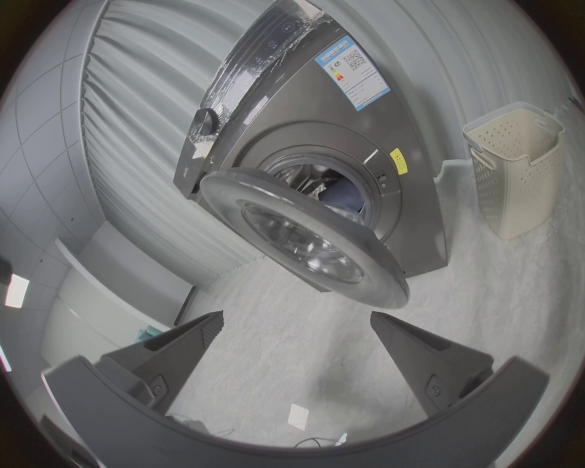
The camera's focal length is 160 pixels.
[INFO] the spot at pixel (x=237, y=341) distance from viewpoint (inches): 42
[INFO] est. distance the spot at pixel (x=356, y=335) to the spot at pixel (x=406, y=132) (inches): 27
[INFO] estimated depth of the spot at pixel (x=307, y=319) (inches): 30
